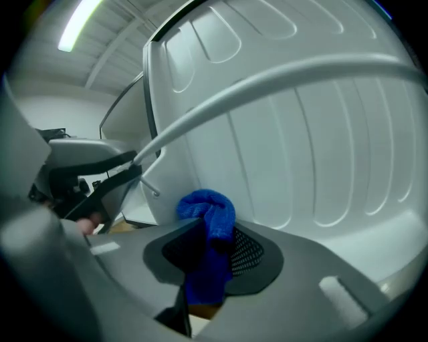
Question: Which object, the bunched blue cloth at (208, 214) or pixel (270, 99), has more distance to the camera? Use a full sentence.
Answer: Of the pair the bunched blue cloth at (208, 214) and pixel (270, 99), the one farther out is the bunched blue cloth at (208, 214).

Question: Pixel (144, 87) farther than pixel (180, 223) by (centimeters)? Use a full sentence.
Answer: The camera's distance to pixel (144, 87) is greater than its distance to pixel (180, 223) by 3.4 centimetres.

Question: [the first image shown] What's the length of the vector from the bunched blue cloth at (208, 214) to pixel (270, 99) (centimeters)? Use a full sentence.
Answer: A string stretched from the bunched blue cloth at (208, 214) to pixel (270, 99) would measure 12.0 centimetres.

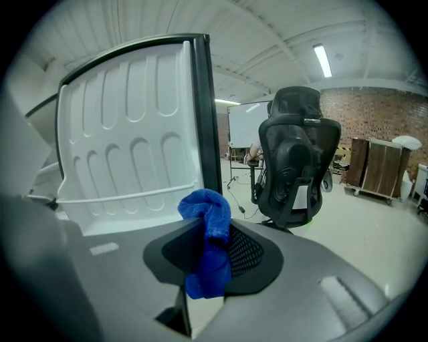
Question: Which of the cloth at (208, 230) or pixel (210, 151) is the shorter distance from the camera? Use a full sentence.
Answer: When the cloth at (208, 230) and pixel (210, 151) are compared by distance to the camera, the closer is the cloth at (208, 230).

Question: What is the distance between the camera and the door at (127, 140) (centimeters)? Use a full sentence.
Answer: The camera sees the door at (127, 140) at a depth of 14.5 centimetres.

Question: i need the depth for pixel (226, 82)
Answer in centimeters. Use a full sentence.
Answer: Pixel (226, 82) sits 245.6 centimetres from the camera.

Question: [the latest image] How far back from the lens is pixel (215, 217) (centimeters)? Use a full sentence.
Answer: Looking through the camera, pixel (215, 217) is about 9.6 centimetres away.

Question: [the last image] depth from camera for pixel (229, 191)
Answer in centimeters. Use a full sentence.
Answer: Pixel (229, 191) sits 222.0 centimetres from the camera.

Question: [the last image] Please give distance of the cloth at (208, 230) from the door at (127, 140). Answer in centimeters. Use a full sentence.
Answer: The real-world distance between the cloth at (208, 230) and the door at (127, 140) is approximately 19.7 centimetres.

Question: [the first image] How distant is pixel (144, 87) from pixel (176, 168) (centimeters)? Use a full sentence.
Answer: Pixel (176, 168) and pixel (144, 87) are 15.0 centimetres apart.

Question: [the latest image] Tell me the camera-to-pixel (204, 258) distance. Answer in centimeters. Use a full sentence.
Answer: The range from the camera to pixel (204, 258) is 8.7 centimetres.

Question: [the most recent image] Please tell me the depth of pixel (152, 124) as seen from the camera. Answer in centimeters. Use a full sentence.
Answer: Pixel (152, 124) sits 15.1 centimetres from the camera.

